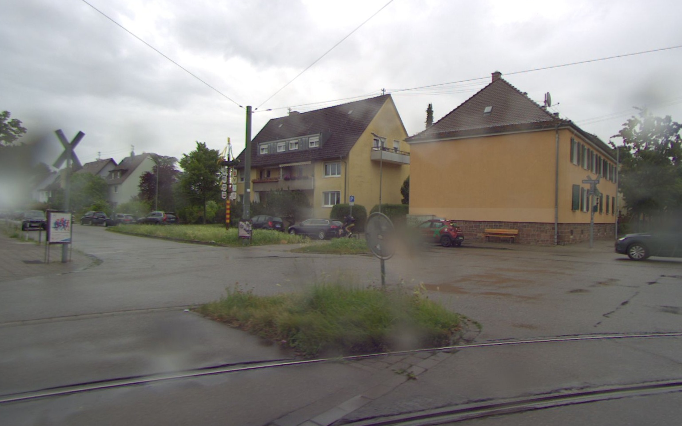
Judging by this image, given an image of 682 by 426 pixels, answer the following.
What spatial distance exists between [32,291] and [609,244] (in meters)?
26.5

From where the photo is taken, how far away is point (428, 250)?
18030mm

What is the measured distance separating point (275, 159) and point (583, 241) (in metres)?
30.5

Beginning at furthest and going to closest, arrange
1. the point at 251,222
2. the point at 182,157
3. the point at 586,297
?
the point at 182,157 → the point at 251,222 → the point at 586,297

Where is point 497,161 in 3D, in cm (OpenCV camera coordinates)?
(981, -309, 2756)

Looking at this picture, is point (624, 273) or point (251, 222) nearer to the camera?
point (624, 273)

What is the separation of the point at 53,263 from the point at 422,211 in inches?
885

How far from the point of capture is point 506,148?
27221mm

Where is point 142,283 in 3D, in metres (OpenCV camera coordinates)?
(-4.03, 1.37, 8.85)

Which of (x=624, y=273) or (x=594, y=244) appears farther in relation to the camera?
(x=594, y=244)

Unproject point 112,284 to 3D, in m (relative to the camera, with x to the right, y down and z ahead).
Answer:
(-4.60, 1.38, 8.74)

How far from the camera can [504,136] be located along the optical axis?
2729cm

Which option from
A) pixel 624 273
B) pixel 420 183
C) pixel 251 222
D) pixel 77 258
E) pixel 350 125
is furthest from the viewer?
pixel 350 125

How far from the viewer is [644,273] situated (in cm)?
1138

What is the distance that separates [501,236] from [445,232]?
4851 mm

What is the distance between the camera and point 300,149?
44607 millimetres

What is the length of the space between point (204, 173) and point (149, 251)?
106ft

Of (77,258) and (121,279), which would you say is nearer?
(121,279)

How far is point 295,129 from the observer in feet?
161

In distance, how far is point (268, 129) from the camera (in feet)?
176

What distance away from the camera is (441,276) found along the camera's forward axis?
1010cm

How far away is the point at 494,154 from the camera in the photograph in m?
27.7

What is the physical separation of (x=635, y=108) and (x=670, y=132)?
414cm
